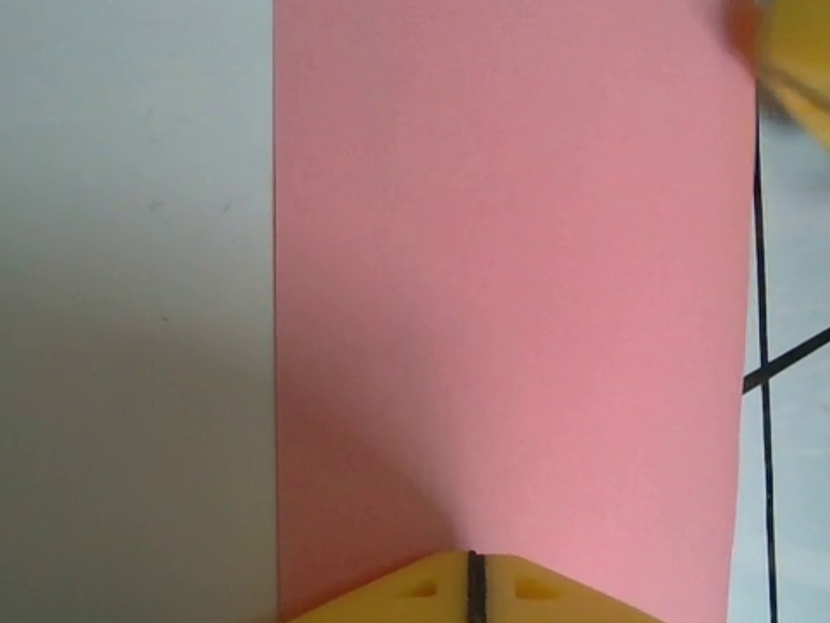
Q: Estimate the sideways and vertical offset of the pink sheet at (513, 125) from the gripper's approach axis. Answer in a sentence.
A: In the gripper frame, pointing the fingers straight at the pink sheet at (513, 125) calls for a shift of 0.2 inches to the right and 2.2 inches up.
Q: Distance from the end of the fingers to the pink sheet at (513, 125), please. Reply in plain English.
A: Straight-line range from the fingertips to the pink sheet at (513, 125): 2.6 inches.
